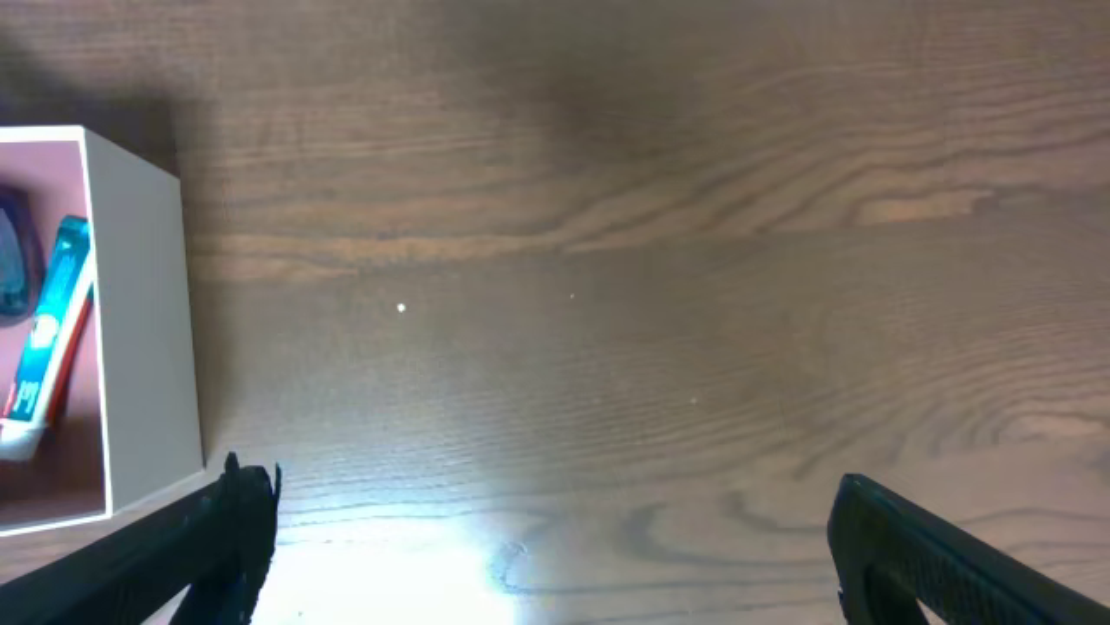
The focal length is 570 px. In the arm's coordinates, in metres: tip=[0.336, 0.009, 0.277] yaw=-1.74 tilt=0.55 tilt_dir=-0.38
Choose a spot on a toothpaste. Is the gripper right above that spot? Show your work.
Toothpaste: pixel (66, 289)
Spot straight below the gripper: (497, 406)
Gap right in the image ≈ -0.254 m
Gap up in the image ≈ 0.069 m
Image right, in the arm's axes = (cos(yaw), sin(yaw)) = (cos(-1.74), sin(-1.74)) = (-0.168, -0.986)
Image up, in the arm's axes = (-sin(yaw), cos(yaw)) = (0.986, -0.168)
Move = gap right · image right + gap up · image up = -0.254 · (-0.168, -0.986) + 0.069 · (0.986, -0.168) = (0.111, 0.239) m
Target = tip + move = (0.336, 0.009) + (0.111, 0.239) = (0.447, 0.248) m
Distance to move = √(0.111² + 0.239²) = 0.264 m
Lined up (within 0.02 m)? 0.264 ≥ 0.02, so no
